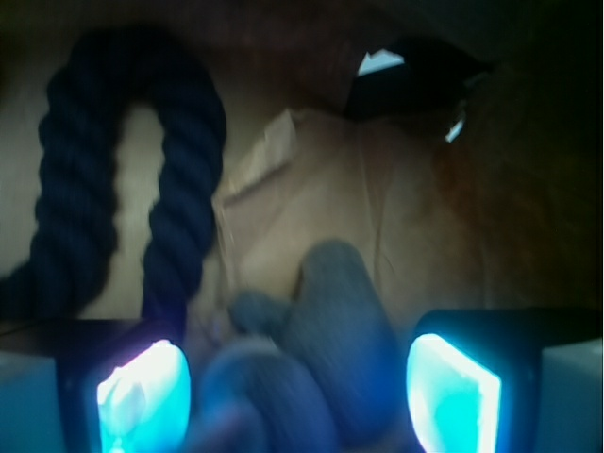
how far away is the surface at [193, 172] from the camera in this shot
85 mm
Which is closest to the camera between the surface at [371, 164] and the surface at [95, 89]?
The surface at [95, 89]
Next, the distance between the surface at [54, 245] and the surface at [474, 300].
115 mm
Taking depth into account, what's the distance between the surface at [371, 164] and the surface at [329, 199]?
19 mm
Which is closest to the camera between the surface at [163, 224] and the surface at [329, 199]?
The surface at [163, 224]
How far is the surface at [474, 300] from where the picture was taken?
91 mm
